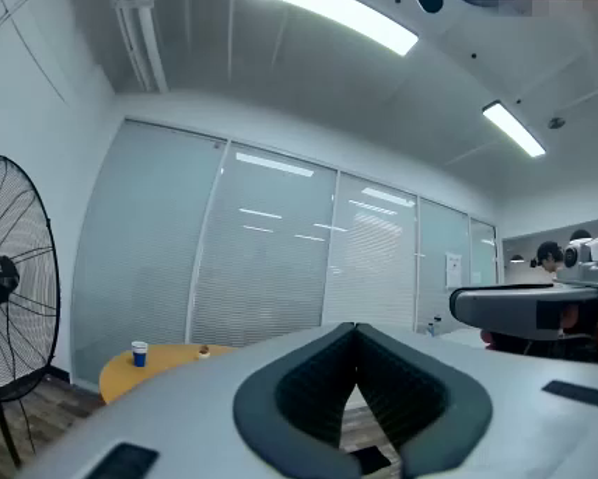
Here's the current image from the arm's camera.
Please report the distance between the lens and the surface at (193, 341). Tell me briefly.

In this image, the depth of the surface at (193, 341) is roughly 1.648 m.

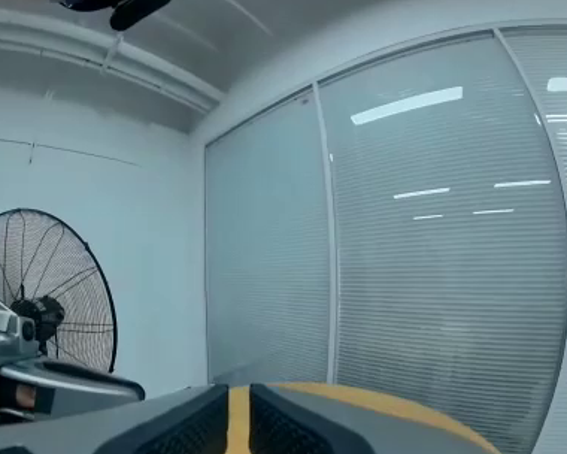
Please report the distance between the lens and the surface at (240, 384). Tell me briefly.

In this image, the depth of the surface at (240, 384) is roughly 1.384 m.

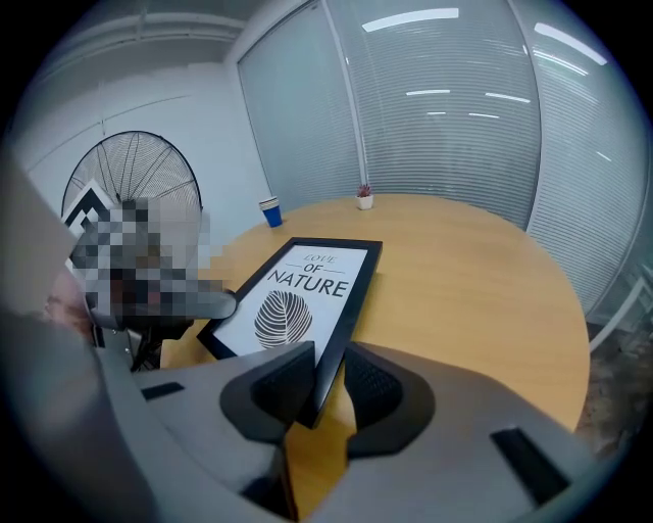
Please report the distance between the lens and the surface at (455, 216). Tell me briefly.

In this image, the depth of the surface at (455, 216) is roughly 0.392 m.

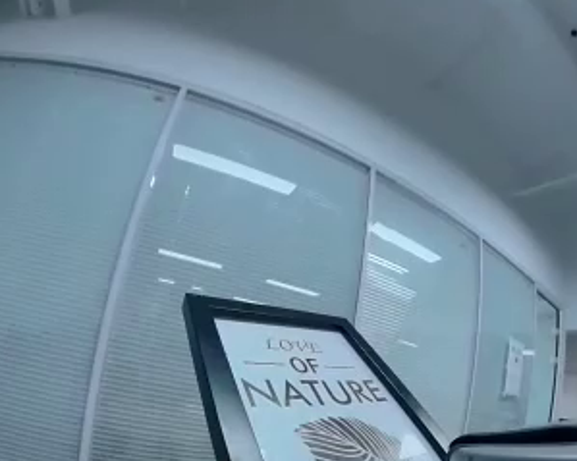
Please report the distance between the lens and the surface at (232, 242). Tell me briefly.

In this image, the depth of the surface at (232, 242) is roughly 1.288 m.

